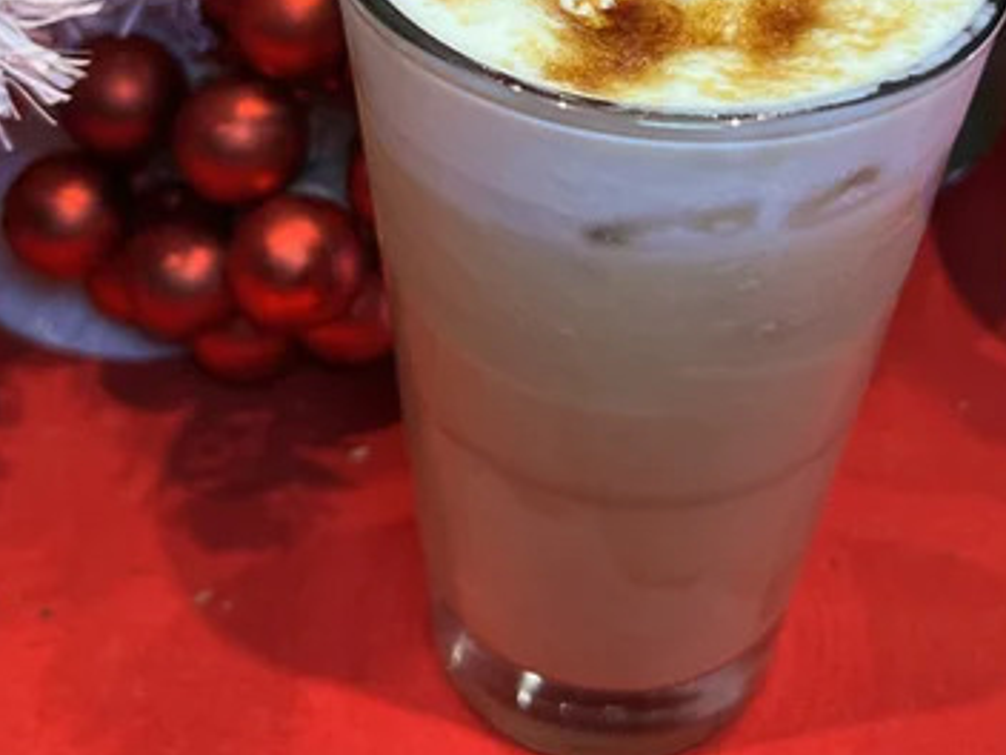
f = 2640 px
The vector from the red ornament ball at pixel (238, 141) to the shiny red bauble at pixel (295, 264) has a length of two centimetres.
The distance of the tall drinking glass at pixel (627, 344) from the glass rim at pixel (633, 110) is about four centimetres.
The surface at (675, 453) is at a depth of thirty-seven centimetres.
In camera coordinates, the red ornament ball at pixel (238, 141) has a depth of forty-three centimetres.
